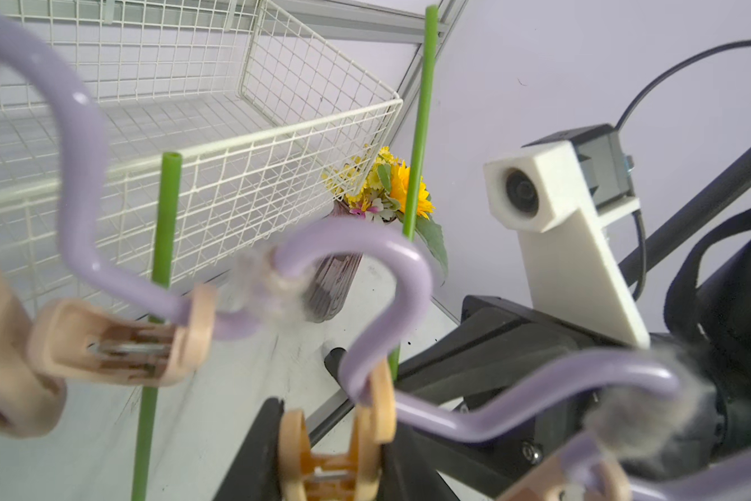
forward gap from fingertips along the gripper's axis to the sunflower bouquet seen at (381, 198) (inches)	13
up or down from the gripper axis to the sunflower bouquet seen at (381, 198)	down
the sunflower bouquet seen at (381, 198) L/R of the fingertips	right
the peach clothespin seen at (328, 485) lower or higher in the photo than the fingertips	lower
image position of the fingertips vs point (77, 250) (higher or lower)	lower
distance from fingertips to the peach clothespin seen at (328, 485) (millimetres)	16
